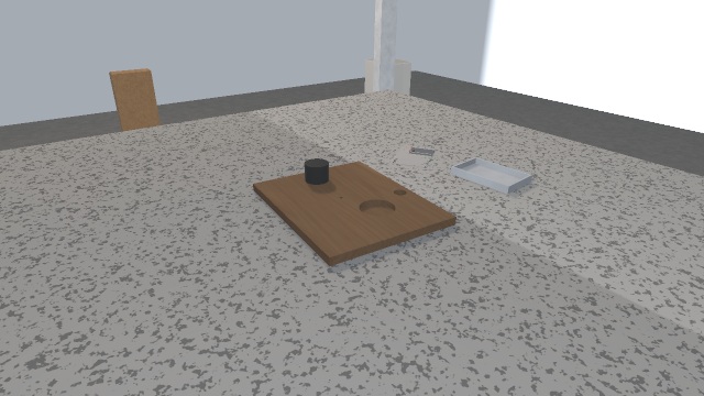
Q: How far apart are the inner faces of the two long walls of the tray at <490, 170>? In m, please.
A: 0.054
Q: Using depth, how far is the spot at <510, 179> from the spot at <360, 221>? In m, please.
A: 0.250
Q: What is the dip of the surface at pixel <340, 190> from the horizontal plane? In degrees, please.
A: 0
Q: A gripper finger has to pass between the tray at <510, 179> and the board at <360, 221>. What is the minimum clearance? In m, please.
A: 0.099
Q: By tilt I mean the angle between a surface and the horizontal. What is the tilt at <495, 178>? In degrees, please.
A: 7
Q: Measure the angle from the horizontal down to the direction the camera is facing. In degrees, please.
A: 26
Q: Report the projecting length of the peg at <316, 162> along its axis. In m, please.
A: 0.024
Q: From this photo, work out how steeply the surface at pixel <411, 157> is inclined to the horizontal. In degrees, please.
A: 0
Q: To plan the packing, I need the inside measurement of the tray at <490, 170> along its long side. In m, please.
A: 0.085
